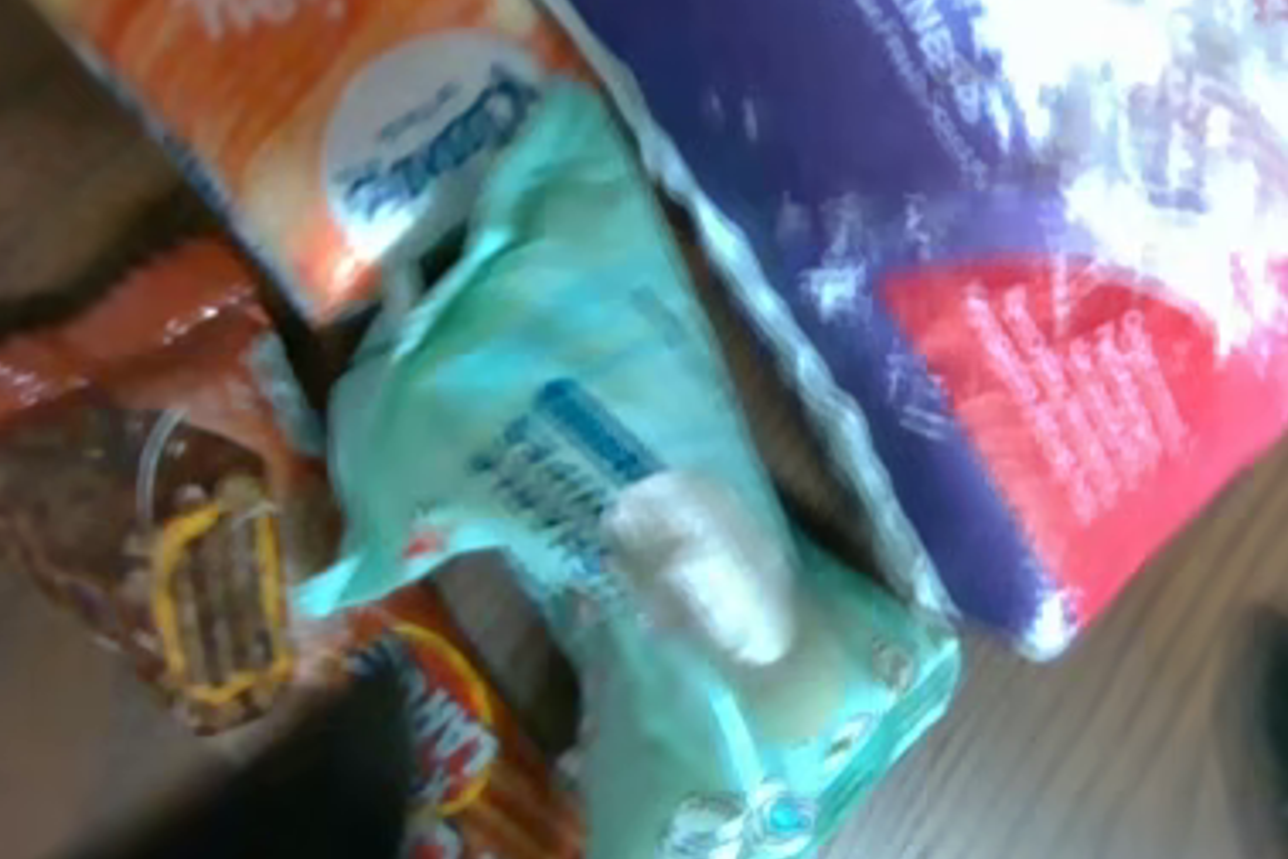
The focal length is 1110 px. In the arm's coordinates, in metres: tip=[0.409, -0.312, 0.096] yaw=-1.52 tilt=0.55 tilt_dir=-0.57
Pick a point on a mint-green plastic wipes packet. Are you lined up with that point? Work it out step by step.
Mint-green plastic wipes packet: pixel (540, 438)
Where the gripper would land: (658, 563)
Error right in the picture ≈ -0.016 m
Error up in the picture ≈ 0.018 m
Picture right, in the arm's axes = (cos(yaw), sin(yaw)) = (cos(-1.52), sin(-1.52)) = (0.051, -0.999)
Picture up, in the arm's axes = (-sin(yaw), cos(yaw)) = (0.999, 0.051)
Move = error right × picture right + error up × picture up = -0.016 × (0.051, -0.999) + 0.018 × (0.999, 0.051) = (0.017, 0.017) m
Goal = tip + move = (0.409, -0.312) + (0.017, 0.017) = (0.426, -0.295) m
Length of the move = √(0.017² + 0.017²) = 0.024 m
Lined up (within 0.02 m)? 0.024 ≥ 0.02, so no
